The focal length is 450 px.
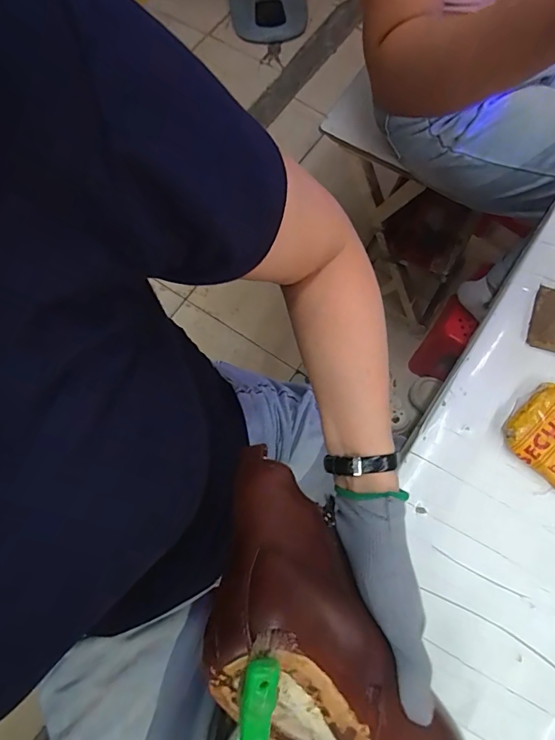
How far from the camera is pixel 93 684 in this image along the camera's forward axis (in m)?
0.464

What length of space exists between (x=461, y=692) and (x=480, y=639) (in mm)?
46

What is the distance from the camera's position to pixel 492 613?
1.254ft

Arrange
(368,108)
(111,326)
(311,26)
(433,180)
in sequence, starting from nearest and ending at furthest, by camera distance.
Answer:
(111,326), (433,180), (368,108), (311,26)

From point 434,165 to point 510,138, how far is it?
107 mm

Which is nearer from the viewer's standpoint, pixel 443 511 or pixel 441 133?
pixel 443 511

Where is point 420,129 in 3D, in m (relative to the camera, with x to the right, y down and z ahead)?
(0.205, -0.335, 0.614)

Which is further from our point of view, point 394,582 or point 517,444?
point 517,444

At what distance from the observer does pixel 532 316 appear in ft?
1.495

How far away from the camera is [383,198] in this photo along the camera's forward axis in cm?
88.0

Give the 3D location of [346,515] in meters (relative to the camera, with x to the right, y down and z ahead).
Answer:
(0.052, 0.103, 0.312)

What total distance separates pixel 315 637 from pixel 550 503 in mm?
306

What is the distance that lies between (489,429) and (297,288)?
25.3 centimetres

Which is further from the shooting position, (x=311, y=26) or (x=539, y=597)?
(x=311, y=26)

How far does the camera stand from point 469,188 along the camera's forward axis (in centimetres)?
66.1

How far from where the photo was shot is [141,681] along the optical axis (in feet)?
1.526

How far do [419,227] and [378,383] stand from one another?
34.43 inches

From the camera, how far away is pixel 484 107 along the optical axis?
22.55 inches

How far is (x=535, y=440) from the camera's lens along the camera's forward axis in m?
0.401

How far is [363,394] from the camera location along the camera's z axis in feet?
1.026

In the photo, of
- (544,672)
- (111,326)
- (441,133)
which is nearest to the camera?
(111,326)

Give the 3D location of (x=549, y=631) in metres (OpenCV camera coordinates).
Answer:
(0.246, 0.235, 0.370)

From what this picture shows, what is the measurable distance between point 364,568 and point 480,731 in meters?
0.222
